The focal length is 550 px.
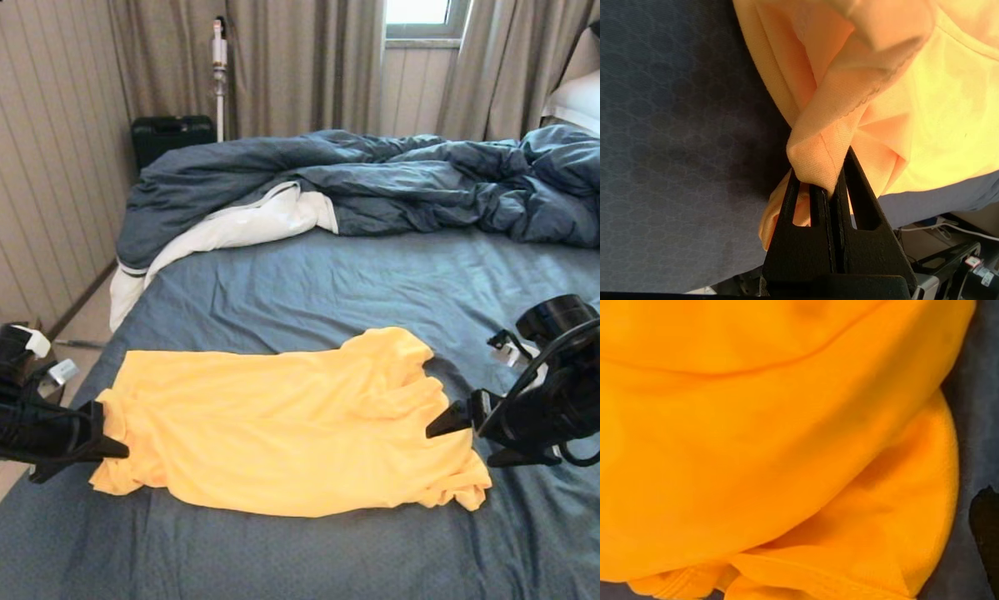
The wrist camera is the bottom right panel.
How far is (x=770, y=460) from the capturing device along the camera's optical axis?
0.134 metres

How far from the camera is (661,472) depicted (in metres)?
0.156

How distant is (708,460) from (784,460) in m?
0.024

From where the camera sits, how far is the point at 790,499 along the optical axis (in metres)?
0.139

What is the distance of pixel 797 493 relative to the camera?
0.138m

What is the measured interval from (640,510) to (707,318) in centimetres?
6.0

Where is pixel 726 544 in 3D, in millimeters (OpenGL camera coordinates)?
(-20, -26, -150)

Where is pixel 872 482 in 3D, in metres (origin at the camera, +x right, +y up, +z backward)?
(0.018, -0.008, -0.143)

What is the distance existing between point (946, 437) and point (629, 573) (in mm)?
106

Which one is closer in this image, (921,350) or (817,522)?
(921,350)

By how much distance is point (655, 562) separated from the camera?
0.539 feet

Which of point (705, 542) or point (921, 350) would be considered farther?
point (705, 542)

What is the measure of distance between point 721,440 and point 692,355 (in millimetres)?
25

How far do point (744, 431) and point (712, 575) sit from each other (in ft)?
0.183

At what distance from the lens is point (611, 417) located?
0.543 ft

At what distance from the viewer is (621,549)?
17.1cm

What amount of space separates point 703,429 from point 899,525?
5.6 cm

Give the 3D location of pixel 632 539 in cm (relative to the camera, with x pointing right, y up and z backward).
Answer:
(-5.2, -2.8, -16.6)

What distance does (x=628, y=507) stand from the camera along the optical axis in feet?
0.541

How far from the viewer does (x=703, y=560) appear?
158mm
